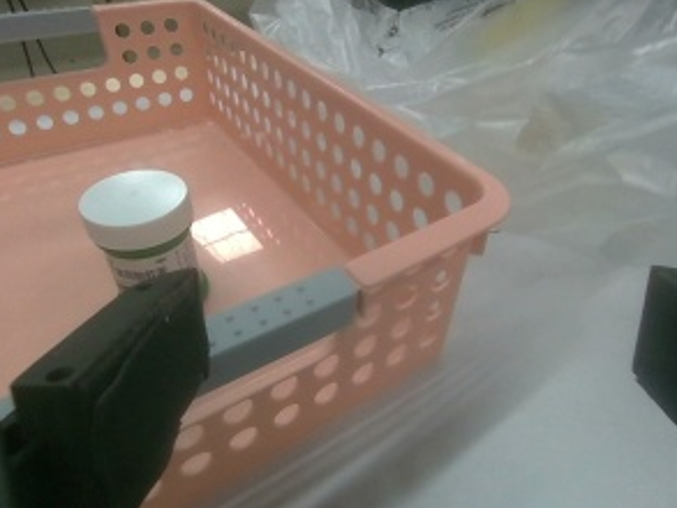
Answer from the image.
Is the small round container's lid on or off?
On
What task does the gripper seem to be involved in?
Placing or picking up a container
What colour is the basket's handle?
Grey
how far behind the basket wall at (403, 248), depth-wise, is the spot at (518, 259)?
12.3 cm
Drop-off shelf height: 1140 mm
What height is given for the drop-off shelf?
The drop-off shelf height is 1140 mm.
